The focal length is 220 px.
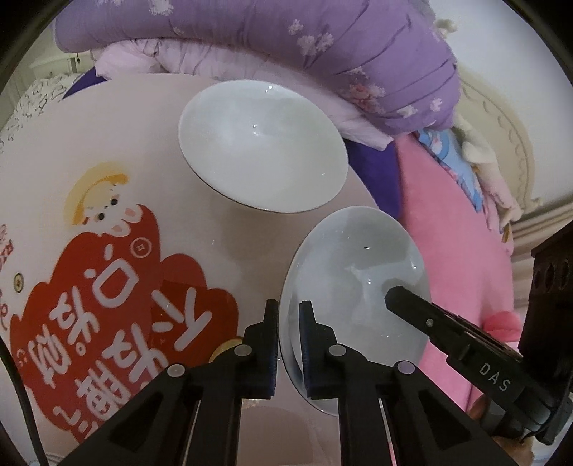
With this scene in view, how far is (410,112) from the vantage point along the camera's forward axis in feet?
0.938

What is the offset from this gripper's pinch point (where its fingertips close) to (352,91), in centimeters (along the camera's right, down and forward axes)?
(10.2, -28.1, 16.2)

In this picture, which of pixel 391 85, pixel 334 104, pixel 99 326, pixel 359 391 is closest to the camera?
pixel 359 391

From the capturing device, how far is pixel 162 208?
0.427ft

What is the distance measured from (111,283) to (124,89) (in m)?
0.180

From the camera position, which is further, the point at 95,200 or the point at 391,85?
the point at 391,85

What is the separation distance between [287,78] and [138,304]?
15.56 inches

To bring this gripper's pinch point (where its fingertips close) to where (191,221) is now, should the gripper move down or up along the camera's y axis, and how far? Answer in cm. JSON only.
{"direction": "up", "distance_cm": 5.2}

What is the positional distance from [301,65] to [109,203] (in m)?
0.314

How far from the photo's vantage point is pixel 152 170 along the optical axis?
0.132 metres

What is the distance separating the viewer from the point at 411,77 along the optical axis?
0.233 metres

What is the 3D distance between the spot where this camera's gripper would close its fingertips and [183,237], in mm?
77

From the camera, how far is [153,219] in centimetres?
12.8

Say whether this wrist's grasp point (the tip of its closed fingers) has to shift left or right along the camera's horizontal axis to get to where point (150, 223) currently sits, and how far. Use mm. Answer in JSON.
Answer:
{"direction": "left", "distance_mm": 86}

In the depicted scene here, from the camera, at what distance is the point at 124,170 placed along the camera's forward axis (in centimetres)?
12.3

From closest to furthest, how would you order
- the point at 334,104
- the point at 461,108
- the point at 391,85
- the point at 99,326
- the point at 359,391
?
the point at 359,391 < the point at 99,326 < the point at 391,85 < the point at 334,104 < the point at 461,108

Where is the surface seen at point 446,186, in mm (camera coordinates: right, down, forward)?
(575, -226, 672)

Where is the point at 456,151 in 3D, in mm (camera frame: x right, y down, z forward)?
(696, -399, 696)

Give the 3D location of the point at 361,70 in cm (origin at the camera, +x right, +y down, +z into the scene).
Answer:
(10.5, -25.2, 24.1)

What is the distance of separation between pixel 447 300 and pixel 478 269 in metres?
0.366

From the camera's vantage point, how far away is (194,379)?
0.059m

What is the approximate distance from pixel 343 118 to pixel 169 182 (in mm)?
379

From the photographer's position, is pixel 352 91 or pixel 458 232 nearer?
pixel 352 91

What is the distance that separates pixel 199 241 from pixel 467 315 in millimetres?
838

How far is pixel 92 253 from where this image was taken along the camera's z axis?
105mm

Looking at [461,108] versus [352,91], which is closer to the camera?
[352,91]

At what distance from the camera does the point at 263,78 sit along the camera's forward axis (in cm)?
33.0
